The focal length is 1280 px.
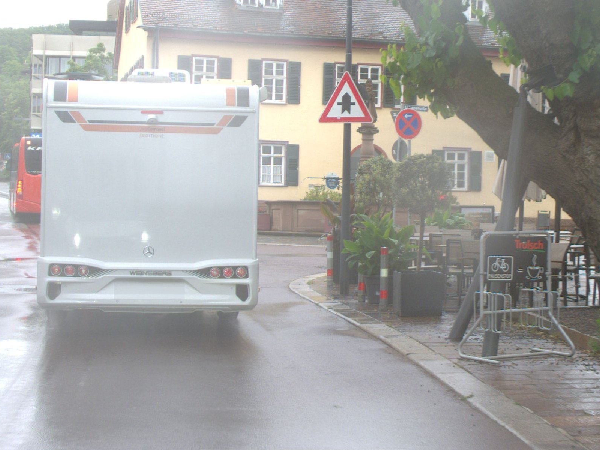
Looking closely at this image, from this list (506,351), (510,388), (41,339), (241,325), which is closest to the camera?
(510,388)

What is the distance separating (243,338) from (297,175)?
35.5 meters

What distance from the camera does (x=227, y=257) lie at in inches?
506

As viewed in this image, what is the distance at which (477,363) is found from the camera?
11.3m

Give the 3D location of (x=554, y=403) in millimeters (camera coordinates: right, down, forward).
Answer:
(1851, 1290, 9359)

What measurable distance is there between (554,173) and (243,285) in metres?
3.24

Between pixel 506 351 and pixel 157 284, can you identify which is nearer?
pixel 506 351

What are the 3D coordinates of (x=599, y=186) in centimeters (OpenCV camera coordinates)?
(269, -34, 1158)

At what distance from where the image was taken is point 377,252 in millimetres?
16651

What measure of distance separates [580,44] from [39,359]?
584cm

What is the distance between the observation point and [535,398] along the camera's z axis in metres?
9.59

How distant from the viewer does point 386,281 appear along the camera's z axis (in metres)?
16.6

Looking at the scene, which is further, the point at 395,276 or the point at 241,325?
the point at 395,276

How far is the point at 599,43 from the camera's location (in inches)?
418

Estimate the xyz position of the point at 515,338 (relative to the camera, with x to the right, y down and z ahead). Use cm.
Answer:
(222, 115, 1322)

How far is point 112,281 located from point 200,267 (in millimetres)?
880

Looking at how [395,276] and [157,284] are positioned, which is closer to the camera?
[157,284]

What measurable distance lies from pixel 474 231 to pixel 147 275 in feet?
28.8

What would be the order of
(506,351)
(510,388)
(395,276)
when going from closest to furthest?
(510,388)
(506,351)
(395,276)

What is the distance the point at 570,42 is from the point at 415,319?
5.08 m

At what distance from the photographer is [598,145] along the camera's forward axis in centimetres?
1147

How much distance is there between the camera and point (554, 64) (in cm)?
1170

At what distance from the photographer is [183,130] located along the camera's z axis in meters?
12.7
